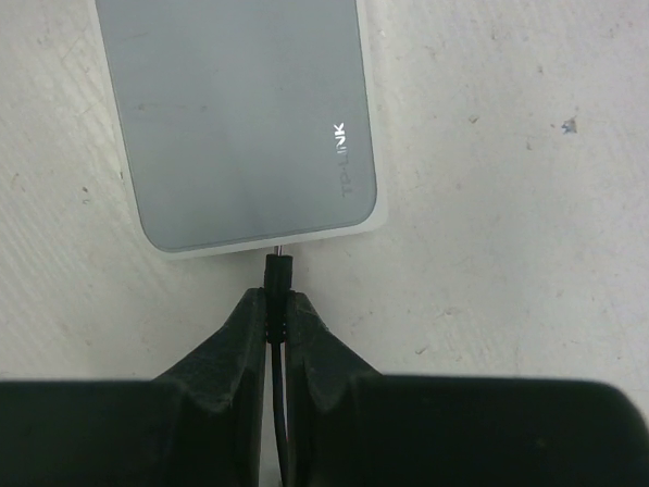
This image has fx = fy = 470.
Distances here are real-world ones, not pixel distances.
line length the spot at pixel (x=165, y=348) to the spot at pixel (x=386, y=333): 7.4 cm
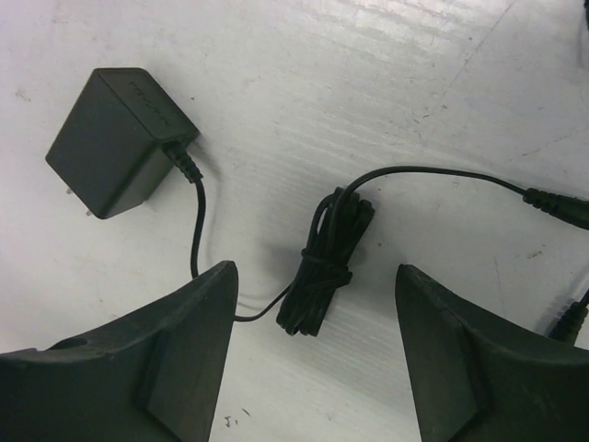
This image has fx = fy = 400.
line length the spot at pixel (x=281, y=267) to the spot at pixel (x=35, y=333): 19.2 cm
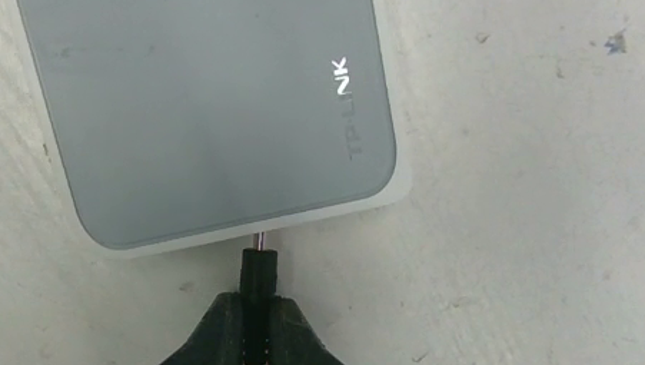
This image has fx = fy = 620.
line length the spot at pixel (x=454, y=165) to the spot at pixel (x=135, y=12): 7.9 cm
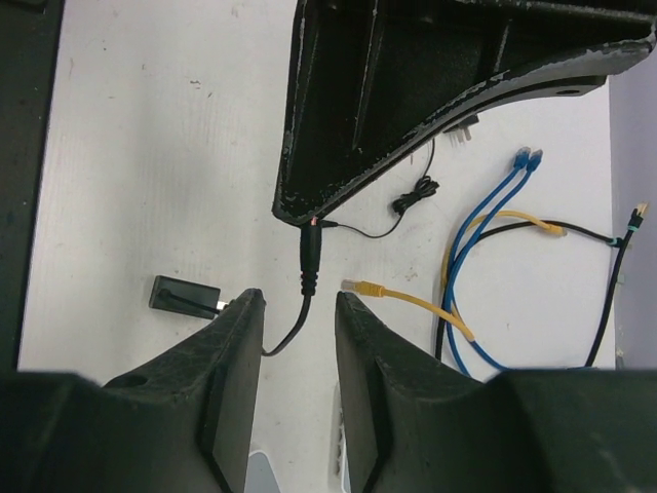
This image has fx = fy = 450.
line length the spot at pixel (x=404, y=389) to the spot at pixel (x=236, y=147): 36.5 cm
